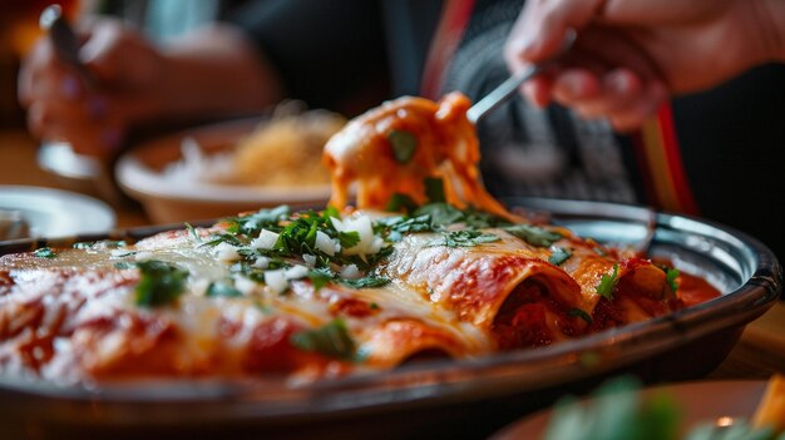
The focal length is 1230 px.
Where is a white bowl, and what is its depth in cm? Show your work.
Pixel: (201, 194)
Edge pixels: (115, 169), (329, 192)
Span in the image = sqrt((329 - 115)**2 + (192 - 169)**2) = 215 px
Physical span ~ 15.5 cm
Depth = focal length * physical span / span in the image = 1230 * 15.5 / 215 = 88.7 cm
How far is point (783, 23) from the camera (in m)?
0.741
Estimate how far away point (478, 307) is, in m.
0.577
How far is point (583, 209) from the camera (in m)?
0.731
